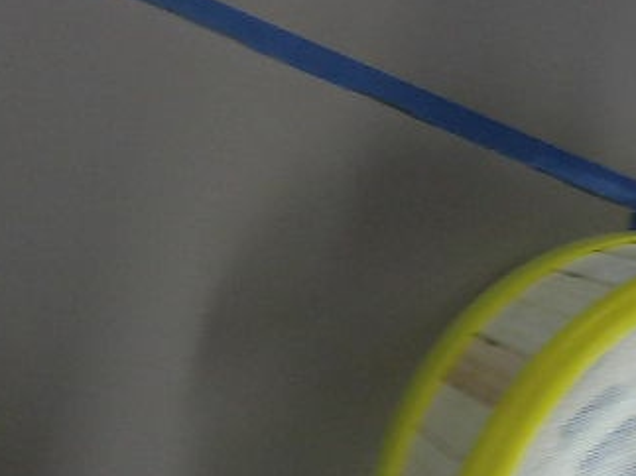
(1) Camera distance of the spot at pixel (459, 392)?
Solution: roughly 281 mm
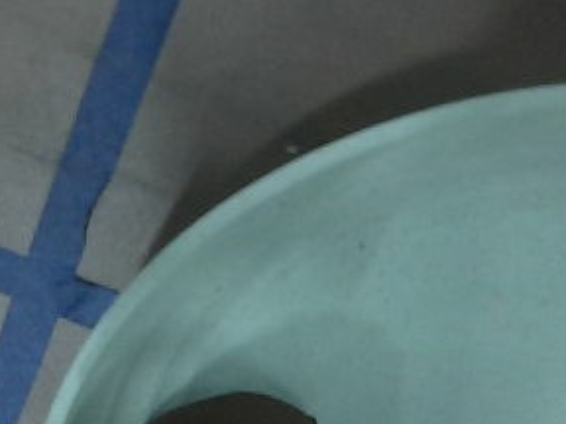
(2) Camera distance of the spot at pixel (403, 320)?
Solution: roughly 174 mm
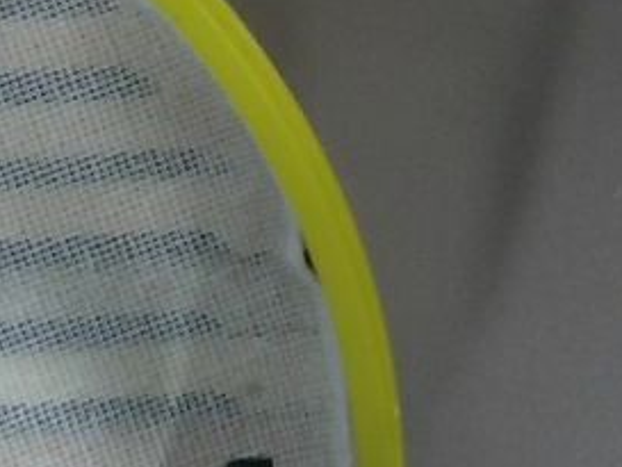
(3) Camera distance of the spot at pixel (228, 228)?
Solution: roughly 168 mm
